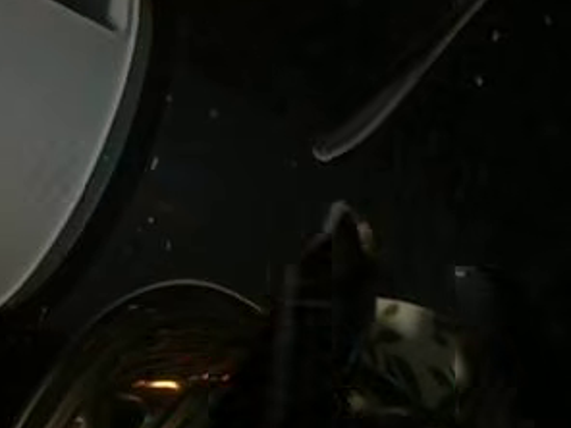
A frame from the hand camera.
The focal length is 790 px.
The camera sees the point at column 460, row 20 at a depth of 0.24 metres.
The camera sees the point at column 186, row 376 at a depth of 0.19 metres.
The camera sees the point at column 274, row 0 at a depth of 0.34 metres.
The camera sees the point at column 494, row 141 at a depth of 0.21 metres.
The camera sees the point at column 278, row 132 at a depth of 0.30 metres.
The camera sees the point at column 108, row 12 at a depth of 0.45 metres.
